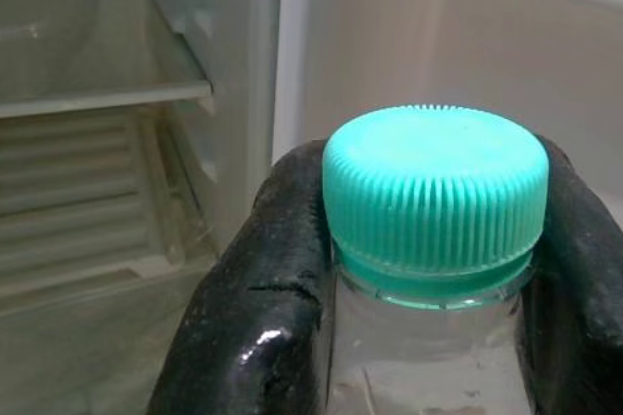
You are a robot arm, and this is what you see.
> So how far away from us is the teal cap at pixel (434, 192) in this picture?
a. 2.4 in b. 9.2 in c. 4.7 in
a
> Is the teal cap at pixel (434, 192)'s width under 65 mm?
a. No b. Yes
b
